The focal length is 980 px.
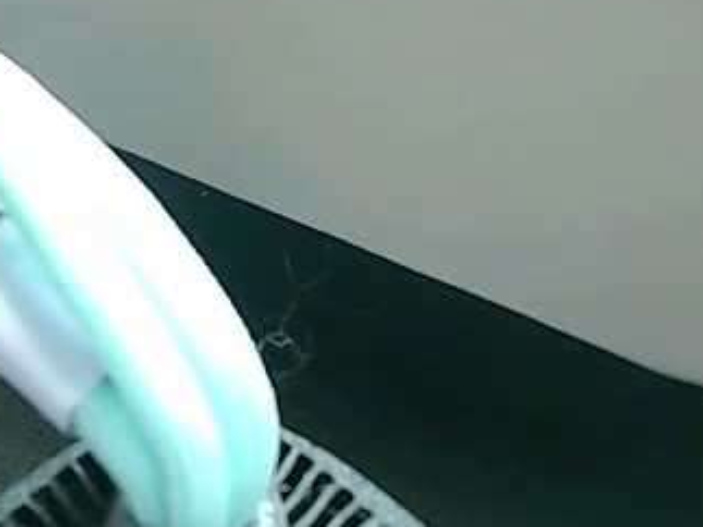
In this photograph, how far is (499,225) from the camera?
44.5cm

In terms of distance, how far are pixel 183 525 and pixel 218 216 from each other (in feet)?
1.43

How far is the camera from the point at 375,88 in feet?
1.40

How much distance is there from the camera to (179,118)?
487 mm

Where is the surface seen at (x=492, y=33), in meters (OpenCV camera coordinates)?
(0.054, -0.089, 0.388)

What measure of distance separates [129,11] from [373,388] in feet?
0.69

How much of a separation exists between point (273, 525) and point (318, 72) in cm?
34.7

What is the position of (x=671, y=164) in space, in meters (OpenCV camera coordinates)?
(0.123, -0.038, 0.393)

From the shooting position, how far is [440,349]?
0.49m

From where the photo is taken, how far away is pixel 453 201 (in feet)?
1.47

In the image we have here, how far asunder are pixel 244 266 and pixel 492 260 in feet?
0.42

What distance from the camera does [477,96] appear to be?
410 mm

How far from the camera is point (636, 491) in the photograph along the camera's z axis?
0.45 meters

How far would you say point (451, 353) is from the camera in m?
0.49

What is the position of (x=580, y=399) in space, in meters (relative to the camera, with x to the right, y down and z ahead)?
(0.110, 0.066, 0.484)

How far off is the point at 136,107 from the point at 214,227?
0.246 feet

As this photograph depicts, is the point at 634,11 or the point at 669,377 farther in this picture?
the point at 669,377

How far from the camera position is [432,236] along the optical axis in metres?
0.47
